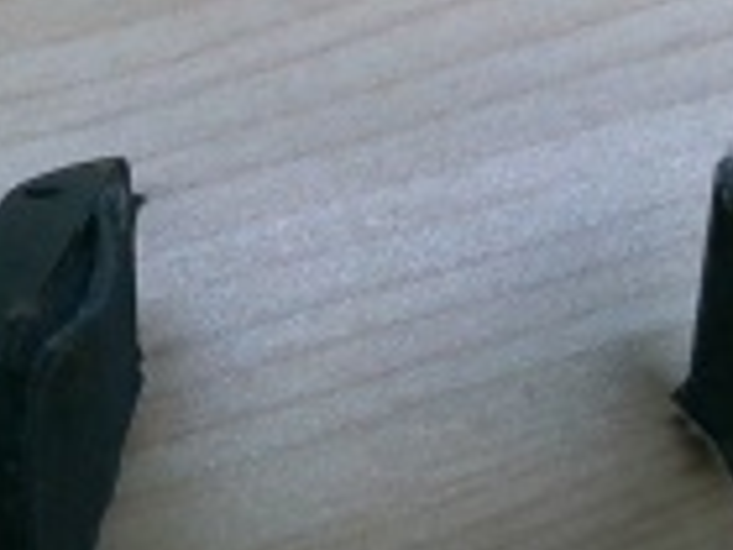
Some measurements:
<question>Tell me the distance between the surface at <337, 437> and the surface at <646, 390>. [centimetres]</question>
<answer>3.0</answer>
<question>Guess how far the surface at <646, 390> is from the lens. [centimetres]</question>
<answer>11.2</answer>
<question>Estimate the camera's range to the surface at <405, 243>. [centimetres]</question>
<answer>11.7</answer>
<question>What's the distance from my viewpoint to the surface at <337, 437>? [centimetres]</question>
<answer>10.9</answer>
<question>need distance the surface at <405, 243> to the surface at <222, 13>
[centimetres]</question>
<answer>3.4</answer>
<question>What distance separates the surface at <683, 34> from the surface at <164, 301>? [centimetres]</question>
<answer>6.5</answer>
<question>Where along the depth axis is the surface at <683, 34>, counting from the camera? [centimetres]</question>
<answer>12.8</answer>
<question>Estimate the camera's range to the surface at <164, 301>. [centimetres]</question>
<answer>11.3</answer>
